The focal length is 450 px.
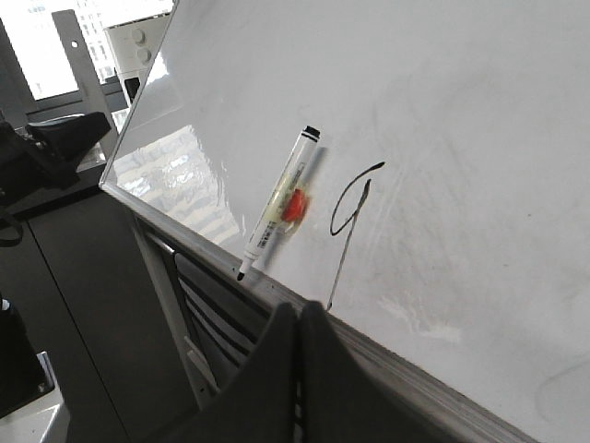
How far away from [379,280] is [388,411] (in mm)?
223

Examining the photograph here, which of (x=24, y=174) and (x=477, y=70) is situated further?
(x=24, y=174)

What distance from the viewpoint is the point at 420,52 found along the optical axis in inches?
12.78

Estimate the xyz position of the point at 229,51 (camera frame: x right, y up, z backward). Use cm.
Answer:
(-9.1, 21.0, -59.2)

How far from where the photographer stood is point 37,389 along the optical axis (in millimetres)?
455

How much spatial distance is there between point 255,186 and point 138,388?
1.068 meters

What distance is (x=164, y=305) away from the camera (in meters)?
1.046

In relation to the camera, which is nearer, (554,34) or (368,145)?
(554,34)

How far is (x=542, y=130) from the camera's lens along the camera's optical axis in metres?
0.238

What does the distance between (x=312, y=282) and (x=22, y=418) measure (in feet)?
1.071

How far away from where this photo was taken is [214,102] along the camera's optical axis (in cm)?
57.9

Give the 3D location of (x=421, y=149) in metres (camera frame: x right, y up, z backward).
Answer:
(0.081, 0.041, -0.296)

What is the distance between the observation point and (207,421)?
6.6cm

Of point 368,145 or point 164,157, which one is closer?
point 368,145

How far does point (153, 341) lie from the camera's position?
1272mm

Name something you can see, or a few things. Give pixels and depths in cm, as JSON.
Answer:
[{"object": "board", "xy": [479, 111], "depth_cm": 27.2}]

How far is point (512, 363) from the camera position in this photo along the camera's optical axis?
0.213 m
